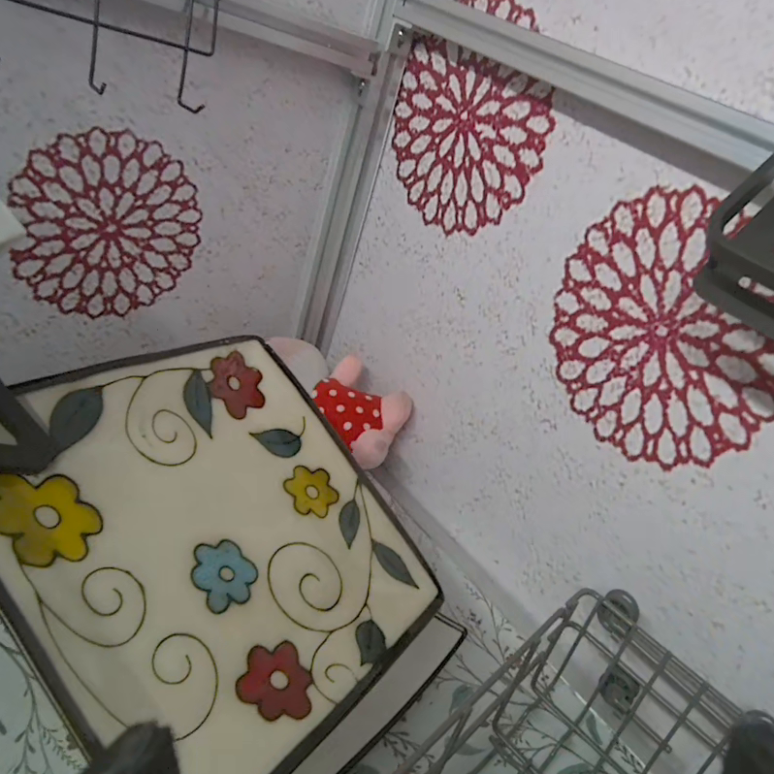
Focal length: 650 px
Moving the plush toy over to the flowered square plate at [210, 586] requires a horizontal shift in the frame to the left.
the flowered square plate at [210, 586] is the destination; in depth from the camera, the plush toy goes closer
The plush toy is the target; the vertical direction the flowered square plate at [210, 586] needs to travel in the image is up.
